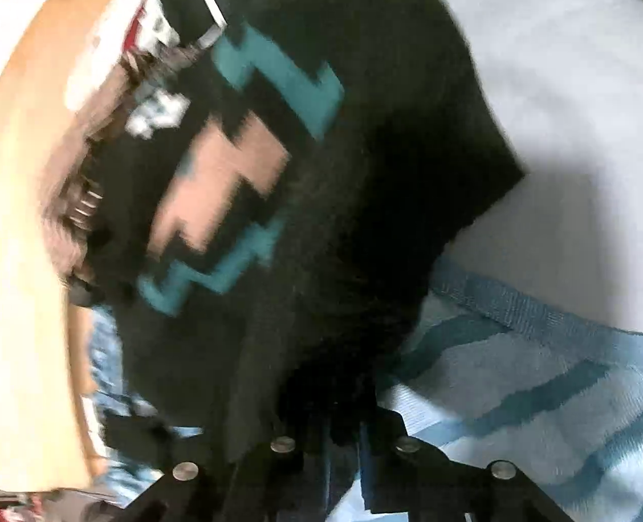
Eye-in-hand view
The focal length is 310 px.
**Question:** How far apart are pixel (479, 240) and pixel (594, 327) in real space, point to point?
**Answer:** 67 mm

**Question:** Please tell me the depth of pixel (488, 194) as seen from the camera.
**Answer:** 127 mm

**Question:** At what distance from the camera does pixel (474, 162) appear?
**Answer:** 121 mm

